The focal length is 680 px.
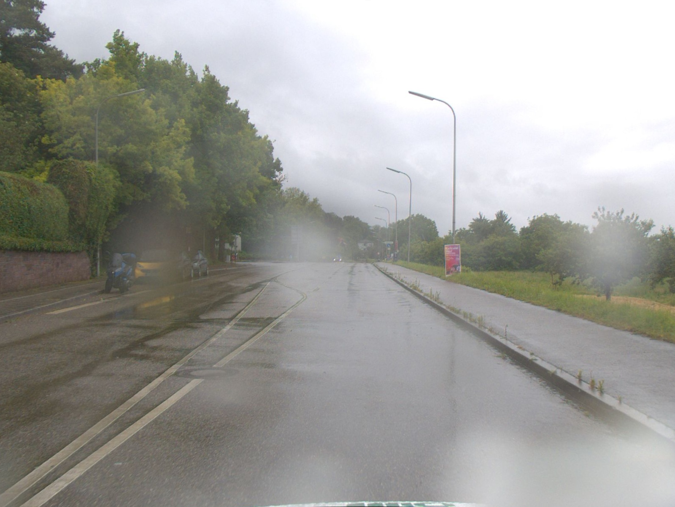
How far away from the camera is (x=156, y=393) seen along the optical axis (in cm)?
728

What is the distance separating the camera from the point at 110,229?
39.3m

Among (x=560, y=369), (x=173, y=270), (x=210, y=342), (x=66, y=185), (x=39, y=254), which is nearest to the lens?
(x=560, y=369)

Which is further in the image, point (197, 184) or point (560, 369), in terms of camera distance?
point (197, 184)

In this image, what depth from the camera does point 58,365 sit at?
30.2ft

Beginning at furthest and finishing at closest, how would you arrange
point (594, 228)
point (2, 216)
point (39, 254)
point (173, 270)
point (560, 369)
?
point (594, 228) > point (173, 270) > point (39, 254) > point (2, 216) > point (560, 369)

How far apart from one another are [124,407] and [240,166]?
43372 millimetres

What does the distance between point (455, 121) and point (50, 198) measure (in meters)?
19.1

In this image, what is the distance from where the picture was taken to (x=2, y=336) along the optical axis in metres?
12.0

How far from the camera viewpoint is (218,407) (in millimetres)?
6810

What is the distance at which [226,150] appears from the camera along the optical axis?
170 feet

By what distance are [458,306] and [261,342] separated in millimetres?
6973

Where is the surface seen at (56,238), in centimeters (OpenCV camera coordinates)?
(-1085, -58, 2681)

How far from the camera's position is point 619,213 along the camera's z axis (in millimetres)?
45776

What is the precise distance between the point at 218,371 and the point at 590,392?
4486mm

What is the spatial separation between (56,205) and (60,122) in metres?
10.9

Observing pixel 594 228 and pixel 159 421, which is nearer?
pixel 159 421

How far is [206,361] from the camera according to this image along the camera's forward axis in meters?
9.64

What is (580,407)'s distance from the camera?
7150 mm

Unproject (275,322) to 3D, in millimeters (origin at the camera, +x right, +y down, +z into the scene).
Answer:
(-1284, 1371, 14248)

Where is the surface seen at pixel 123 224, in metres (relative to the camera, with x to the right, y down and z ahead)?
(-14.34, -1.89, 46.42)

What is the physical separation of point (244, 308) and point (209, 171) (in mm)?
30091

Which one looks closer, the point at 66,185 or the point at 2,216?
the point at 2,216
